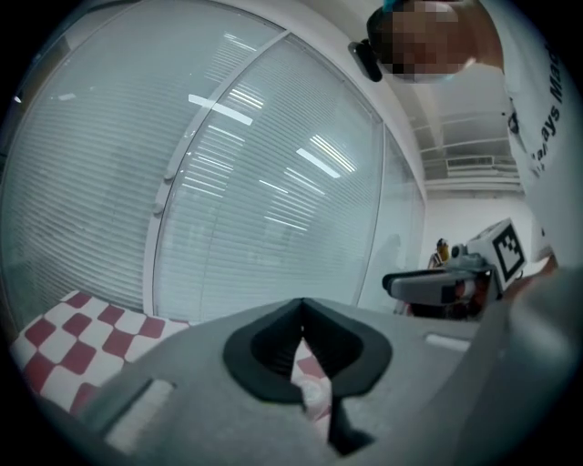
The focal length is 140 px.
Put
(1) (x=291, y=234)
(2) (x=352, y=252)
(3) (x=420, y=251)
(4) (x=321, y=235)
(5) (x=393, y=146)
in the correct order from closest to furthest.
(1) (x=291, y=234) < (4) (x=321, y=235) < (2) (x=352, y=252) < (5) (x=393, y=146) < (3) (x=420, y=251)

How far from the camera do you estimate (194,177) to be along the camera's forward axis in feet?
1.15

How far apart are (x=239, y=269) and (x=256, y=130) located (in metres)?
0.52

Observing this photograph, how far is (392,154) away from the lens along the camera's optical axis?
43.33 inches

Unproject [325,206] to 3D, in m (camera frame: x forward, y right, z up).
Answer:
(0.654, 0.141, 0.123)

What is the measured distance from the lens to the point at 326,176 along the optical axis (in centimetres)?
64.6

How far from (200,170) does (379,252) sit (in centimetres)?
121.1

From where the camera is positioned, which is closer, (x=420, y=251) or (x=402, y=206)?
(x=402, y=206)

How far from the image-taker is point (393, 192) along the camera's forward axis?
1.10 m

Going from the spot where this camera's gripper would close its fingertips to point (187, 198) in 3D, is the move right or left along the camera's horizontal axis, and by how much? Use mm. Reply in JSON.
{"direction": "left", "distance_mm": 338}

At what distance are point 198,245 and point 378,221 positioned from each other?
109.0 cm

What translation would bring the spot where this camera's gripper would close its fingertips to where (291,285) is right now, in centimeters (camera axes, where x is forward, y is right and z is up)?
(47.1, -3.2, -18.5)

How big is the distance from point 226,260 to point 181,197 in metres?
0.25

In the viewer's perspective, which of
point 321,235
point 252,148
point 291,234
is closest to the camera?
point 252,148

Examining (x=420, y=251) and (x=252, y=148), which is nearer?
(x=252, y=148)

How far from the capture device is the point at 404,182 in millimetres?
1297

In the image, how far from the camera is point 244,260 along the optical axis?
1.522ft

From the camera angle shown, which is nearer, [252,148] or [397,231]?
[252,148]

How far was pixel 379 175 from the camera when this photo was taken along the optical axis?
93.6 cm

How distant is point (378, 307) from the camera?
112.3 centimetres

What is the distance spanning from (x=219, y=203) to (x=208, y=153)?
6.73 inches

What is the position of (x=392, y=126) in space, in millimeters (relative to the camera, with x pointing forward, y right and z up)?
(1092, 1035, 1136)

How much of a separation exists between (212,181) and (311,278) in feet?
1.87

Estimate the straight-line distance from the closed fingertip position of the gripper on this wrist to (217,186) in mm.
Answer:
434

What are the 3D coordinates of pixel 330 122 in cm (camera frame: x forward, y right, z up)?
(64.1, 18.8, 61.4)

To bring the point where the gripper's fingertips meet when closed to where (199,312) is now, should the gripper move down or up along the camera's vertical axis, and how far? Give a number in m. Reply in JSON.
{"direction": "down", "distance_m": 0.226}

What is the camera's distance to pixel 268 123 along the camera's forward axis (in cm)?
46.0
